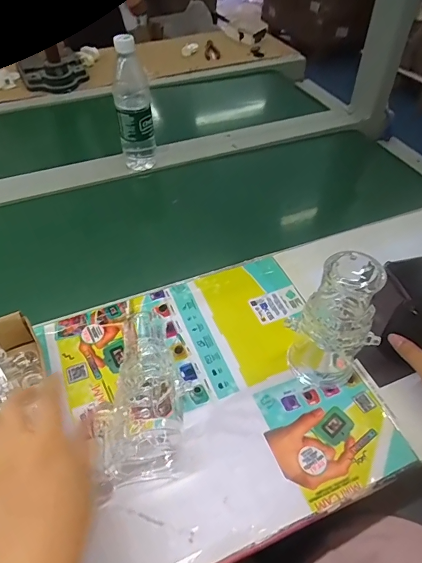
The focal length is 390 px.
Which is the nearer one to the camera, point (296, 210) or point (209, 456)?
point (209, 456)

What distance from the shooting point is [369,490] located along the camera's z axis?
400mm

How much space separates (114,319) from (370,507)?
0.423 meters

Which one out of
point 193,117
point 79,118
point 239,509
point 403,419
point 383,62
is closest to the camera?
point 239,509

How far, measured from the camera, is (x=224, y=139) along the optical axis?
0.888 meters

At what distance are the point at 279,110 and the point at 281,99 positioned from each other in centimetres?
4.3

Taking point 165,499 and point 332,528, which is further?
point 332,528

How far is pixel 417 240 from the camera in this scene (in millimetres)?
674

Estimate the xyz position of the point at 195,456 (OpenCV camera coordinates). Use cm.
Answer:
(-1.6, 18.6, 41.8)

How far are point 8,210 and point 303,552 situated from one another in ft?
2.480

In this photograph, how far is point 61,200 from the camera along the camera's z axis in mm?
784

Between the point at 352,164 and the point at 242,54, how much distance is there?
0.523 meters

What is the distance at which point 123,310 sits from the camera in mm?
539

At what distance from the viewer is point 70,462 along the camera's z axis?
0.279 m

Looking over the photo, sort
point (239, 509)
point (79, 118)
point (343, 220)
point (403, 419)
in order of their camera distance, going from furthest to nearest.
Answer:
point (79, 118)
point (343, 220)
point (403, 419)
point (239, 509)

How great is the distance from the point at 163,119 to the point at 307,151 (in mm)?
1065

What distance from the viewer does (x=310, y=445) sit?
426 mm

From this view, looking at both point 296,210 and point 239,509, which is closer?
point 239,509

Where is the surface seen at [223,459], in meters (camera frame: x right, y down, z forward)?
(0.013, 0.189, 0.416)

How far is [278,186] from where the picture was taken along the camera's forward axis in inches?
47.83

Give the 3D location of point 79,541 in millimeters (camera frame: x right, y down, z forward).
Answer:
(-92, 182, 274)

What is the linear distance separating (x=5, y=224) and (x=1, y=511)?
2.109 feet

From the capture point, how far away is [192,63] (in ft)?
3.883
